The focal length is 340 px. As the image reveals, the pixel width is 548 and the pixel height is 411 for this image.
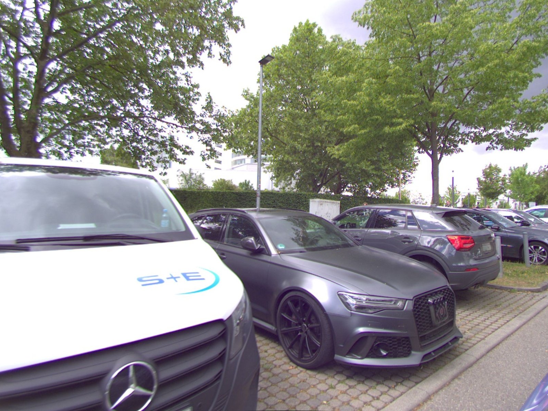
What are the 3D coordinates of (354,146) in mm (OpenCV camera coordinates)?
(2170, -1527, 9062)

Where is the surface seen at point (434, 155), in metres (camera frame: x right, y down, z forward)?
(4.11, -1.23, 8.52)

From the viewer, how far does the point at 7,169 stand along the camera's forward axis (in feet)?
8.46

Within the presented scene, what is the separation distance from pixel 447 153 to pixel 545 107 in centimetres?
316

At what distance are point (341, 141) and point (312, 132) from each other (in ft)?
33.9

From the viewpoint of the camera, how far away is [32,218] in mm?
3179

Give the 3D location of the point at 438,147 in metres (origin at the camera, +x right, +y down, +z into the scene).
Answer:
(4.24, -1.42, 8.54)

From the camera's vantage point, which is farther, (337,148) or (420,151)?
(420,151)

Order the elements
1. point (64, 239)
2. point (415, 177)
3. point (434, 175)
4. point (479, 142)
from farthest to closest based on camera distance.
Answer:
point (415, 177), point (479, 142), point (434, 175), point (64, 239)

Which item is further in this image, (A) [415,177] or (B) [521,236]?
(A) [415,177]

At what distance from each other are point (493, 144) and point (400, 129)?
100 inches

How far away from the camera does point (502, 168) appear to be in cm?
2904

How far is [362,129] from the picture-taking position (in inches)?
310

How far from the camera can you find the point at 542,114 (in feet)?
21.8

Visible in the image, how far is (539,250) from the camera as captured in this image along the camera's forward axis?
28.0 feet

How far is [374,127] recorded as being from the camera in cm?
890

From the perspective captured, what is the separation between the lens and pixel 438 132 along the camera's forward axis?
8.76m

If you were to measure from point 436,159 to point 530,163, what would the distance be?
3577cm

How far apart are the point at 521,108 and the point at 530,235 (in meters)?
3.62

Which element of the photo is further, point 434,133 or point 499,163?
point 499,163

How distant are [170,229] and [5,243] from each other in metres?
1.02

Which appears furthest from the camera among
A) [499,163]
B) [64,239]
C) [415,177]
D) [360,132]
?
[415,177]

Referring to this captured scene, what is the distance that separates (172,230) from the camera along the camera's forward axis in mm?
2505
